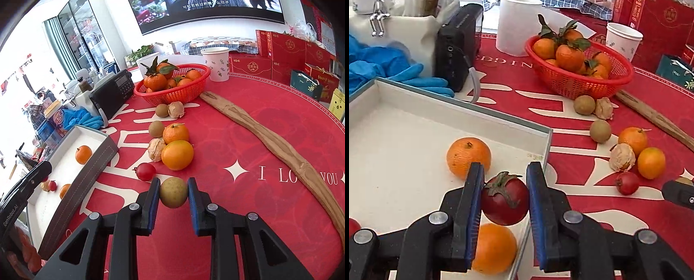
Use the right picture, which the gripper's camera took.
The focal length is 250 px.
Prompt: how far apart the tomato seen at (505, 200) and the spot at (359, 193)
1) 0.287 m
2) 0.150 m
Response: 2

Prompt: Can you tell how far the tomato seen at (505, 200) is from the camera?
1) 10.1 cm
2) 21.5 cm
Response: 1

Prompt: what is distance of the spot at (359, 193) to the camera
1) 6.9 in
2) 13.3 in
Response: 1

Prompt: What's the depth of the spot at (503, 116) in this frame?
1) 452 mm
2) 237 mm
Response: 2

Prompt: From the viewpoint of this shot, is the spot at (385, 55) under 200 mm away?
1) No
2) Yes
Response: 1

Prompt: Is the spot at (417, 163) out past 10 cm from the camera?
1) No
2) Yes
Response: 2

